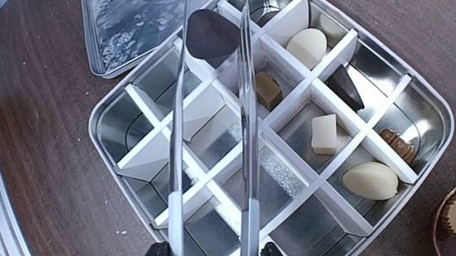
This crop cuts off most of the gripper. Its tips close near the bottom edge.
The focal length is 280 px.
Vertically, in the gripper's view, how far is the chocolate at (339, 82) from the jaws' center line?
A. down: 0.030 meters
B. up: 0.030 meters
B
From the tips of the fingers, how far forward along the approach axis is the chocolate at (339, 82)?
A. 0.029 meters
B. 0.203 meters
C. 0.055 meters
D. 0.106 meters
D
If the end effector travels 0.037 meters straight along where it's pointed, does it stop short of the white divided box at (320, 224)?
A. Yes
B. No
A
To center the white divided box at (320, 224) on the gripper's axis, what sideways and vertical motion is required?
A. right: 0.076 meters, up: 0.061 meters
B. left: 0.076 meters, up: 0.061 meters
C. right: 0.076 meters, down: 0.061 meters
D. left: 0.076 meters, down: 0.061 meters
C
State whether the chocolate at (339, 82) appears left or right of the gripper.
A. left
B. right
B
